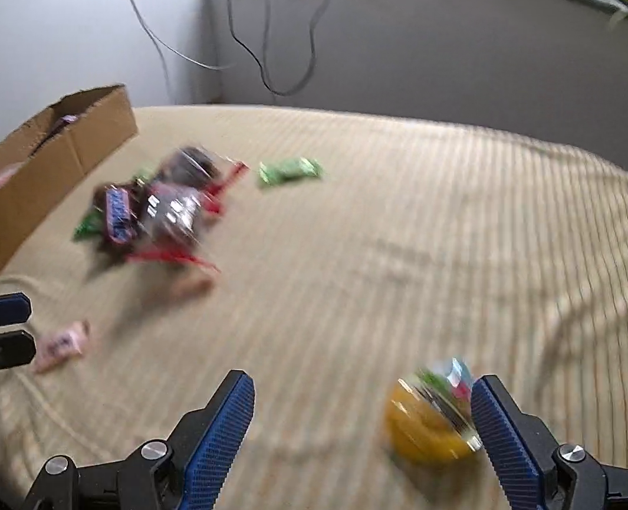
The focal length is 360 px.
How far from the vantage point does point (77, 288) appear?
0.217 m

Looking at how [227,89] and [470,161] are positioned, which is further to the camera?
[227,89]

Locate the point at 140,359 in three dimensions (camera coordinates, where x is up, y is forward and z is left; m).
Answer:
(-0.054, 0.175, 0.095)

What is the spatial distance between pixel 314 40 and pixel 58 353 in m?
0.667

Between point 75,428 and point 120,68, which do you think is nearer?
point 75,428

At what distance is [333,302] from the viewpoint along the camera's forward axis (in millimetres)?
193

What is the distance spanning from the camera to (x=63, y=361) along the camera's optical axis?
6.91 inches

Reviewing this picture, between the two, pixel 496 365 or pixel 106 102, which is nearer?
pixel 496 365

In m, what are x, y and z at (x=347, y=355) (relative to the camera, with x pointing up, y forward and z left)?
(-0.048, 0.168, -0.015)

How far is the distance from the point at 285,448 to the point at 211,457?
6.9cm

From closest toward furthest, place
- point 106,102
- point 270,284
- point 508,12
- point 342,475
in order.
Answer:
1. point 342,475
2. point 270,284
3. point 106,102
4. point 508,12

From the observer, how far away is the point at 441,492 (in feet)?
0.382

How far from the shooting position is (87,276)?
225 millimetres

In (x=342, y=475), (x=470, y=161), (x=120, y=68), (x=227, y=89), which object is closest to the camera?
(x=342, y=475)

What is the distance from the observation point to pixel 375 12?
1.765 feet

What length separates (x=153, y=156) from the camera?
1.105ft

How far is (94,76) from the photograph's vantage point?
48.3cm

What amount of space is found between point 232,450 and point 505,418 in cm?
7.7

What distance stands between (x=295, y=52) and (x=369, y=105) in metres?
0.188

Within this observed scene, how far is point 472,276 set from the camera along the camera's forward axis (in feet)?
0.642

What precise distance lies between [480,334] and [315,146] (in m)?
0.217

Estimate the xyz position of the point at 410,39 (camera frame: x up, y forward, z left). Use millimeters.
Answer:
(388, 548, -157)

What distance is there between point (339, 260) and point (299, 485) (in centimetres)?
12.8
